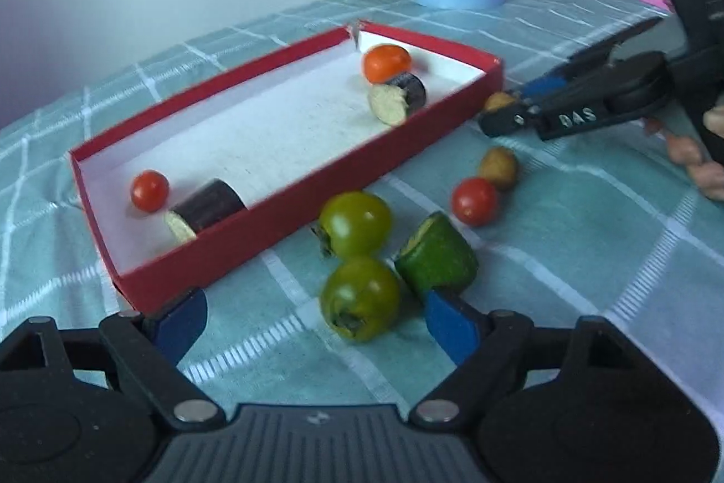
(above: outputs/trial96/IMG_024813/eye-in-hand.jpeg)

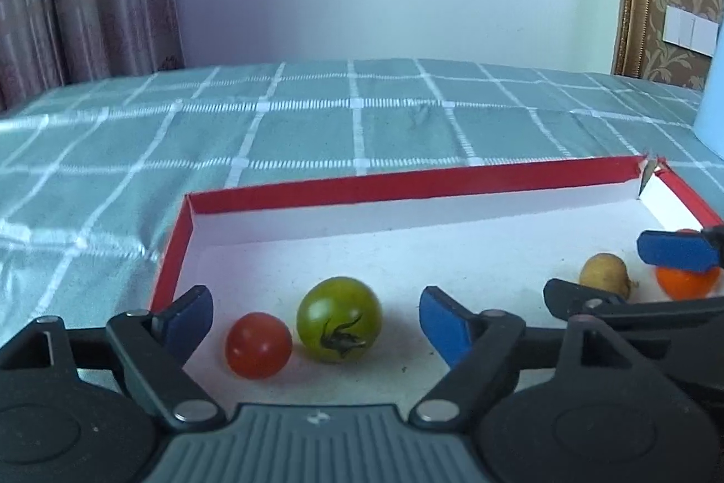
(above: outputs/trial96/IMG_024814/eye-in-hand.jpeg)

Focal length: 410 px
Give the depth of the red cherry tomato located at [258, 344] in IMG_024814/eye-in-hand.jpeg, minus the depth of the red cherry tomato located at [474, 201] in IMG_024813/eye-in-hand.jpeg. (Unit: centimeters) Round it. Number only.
-5
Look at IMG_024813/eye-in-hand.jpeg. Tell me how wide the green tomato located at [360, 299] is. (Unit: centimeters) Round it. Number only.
3
